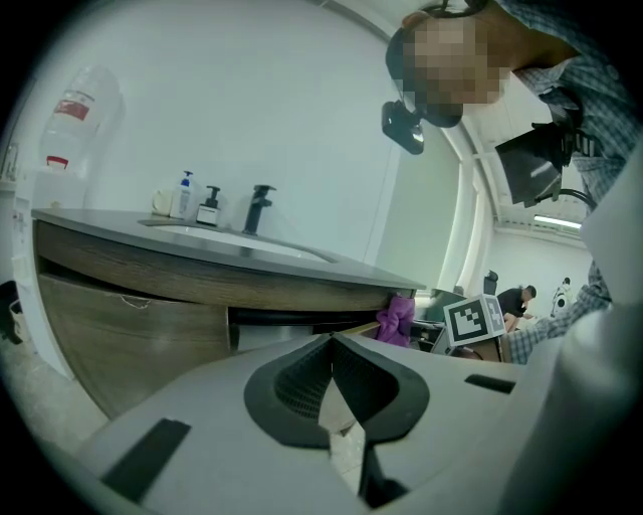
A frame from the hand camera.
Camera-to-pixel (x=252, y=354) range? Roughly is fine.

79 mm

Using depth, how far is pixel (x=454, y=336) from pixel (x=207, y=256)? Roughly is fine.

338 mm

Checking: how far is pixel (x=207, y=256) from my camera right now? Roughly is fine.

136 mm

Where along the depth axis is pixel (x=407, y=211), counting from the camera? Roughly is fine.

1097 mm

